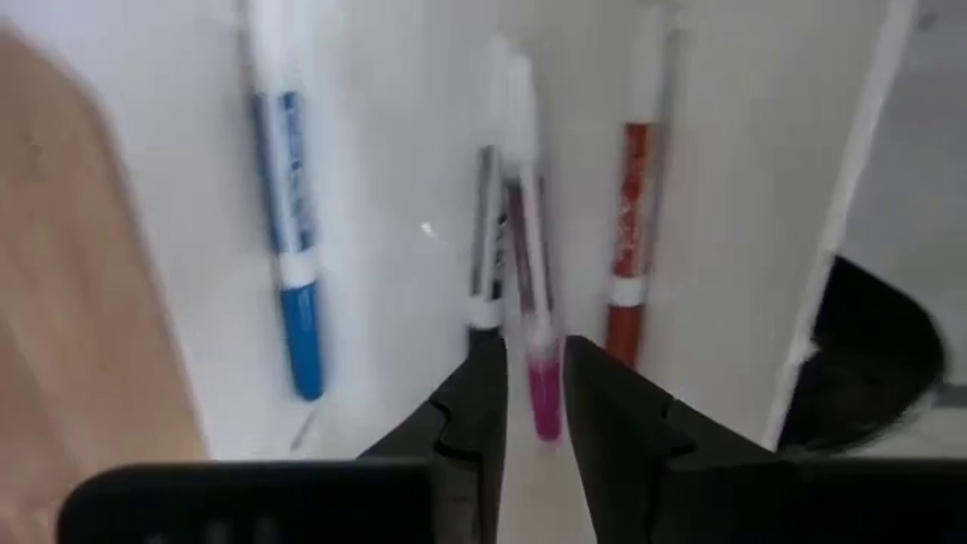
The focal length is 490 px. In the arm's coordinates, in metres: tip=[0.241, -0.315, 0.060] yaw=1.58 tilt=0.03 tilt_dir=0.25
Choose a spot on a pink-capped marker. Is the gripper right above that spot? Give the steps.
Pink-capped marker: at (532, 304)
Spot straight below the gripper: (522, 269)
Gap right in the image ≈ 0.004 m
Gap up in the image ≈ -0.013 m
Image right, in the arm's axes = (cos(yaw), sin(yaw)) = (cos(1.58), sin(1.58)) = (-0.009, 1.000)
Image up, in the arm's axes = (-sin(yaw), cos(yaw)) = (-1.000, -0.009)
Move = gap right × image right + gap up × image up = 0.004 × (-0.009, 1.000) + (-0.013) × (-1.000, -0.009) = (0.013, 0.004) m
Target = tip + move = (0.241, -0.315) + (0.013, 0.004) = (0.254, -0.311) m
Distance to move = √(0.013² + 0.004²) = 0.014 m
Lined up (within 0.02 m)? 0.014 < 0.02, so yes
